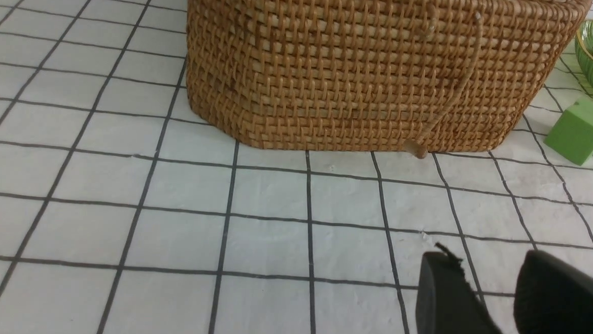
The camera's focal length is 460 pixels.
**Could you estimate how far the basket seen at x=377, y=72 is from the camera? [inches]**
11.2 inches.

**Quick one: depth of the spot at pixel x=532, y=274? [inches]**
4.1 inches.

**distance camera the spot at pixel x=579, y=60
[inches]**
18.9 inches.

**From this vantage point, how far off is the spot at pixel x=254, y=57? [inches]**
10.7 inches.

**For this image, determine the depth of the spot at pixel x=176, y=179. [inches]**
11.5 inches.

**Estimate the distance from the camera to the spot at pixel x=475, y=226. [inches]**
11.9 inches.

**distance from camera to the spot at pixel x=410, y=95? [inches]**
11.8 inches.

